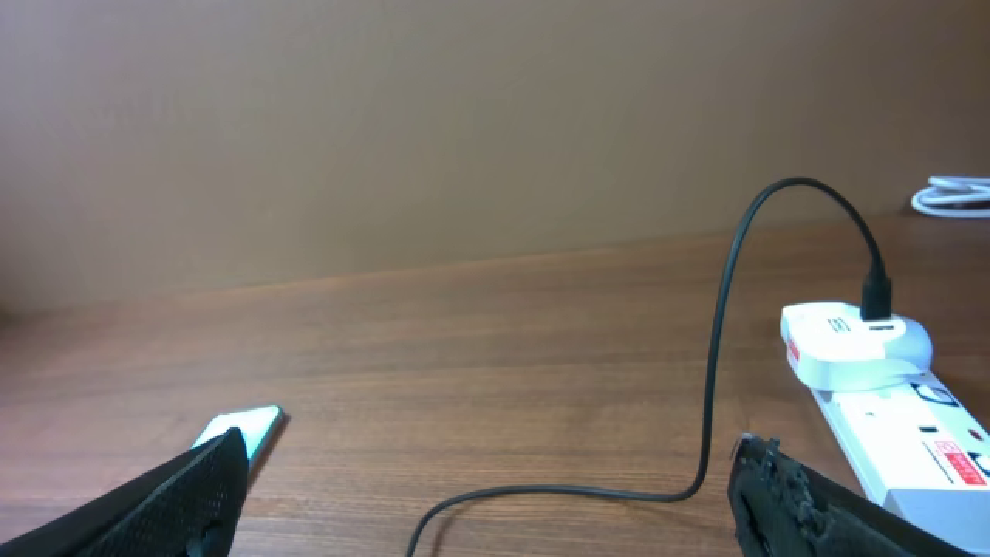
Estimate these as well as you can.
**Question:** The phone: still ahead of the fingertips after they advance 200 mm in the direction they face? Format: JSON
**Answer:** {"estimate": true}

**Question:** Is the target, the phone, left or right of where the fingers are? Format: JSON
**Answer:** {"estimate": "left"}

